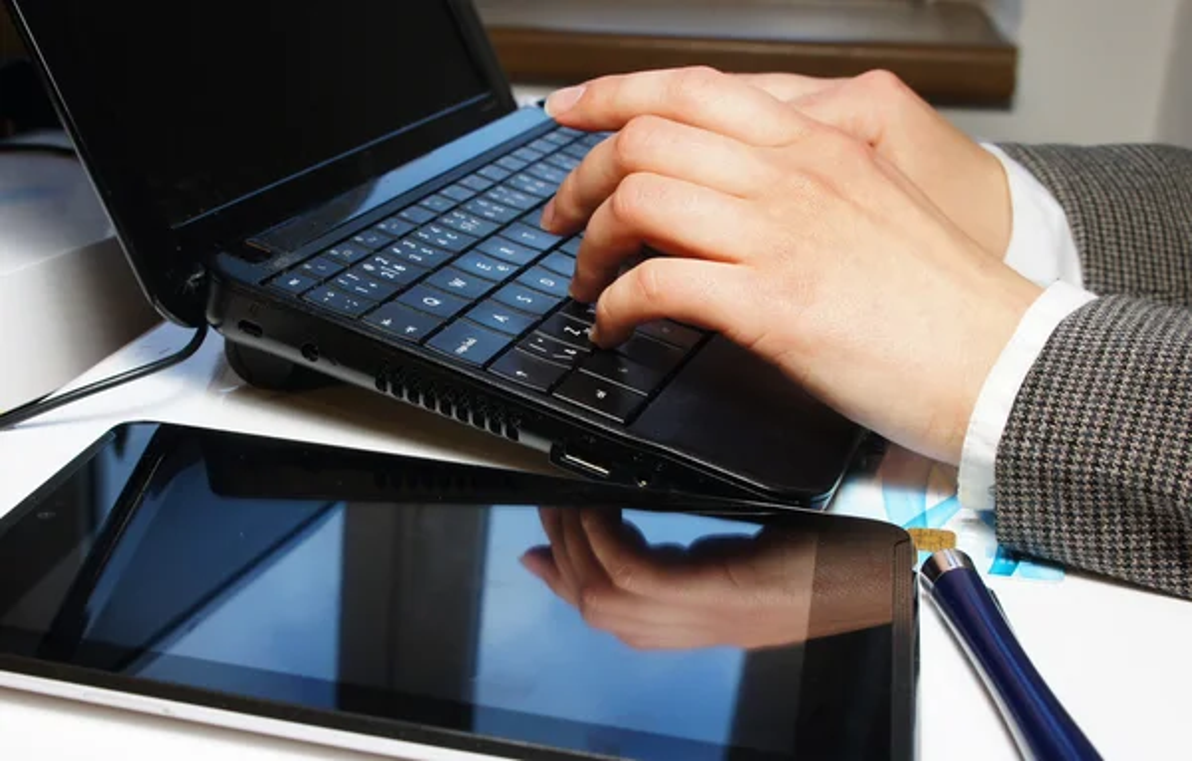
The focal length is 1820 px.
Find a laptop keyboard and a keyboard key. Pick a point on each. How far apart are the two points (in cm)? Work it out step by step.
Laptop keyboard: at (493, 287), depth ~ 50.8 cm
Keyboard key: at (600, 396), depth ~ 46.6 cm
Gap in the image plane ~ 4.2 cm
Depth gap = 50.8 - 46.6 = 4.2 cm
Distance = sqrt(gap in the image plane**2 + depth gap**2) = sqrt(4.2**2 + 4.2**2) = 5.9 cm
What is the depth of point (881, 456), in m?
0.50
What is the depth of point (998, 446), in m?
0.46
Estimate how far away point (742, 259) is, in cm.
48.0
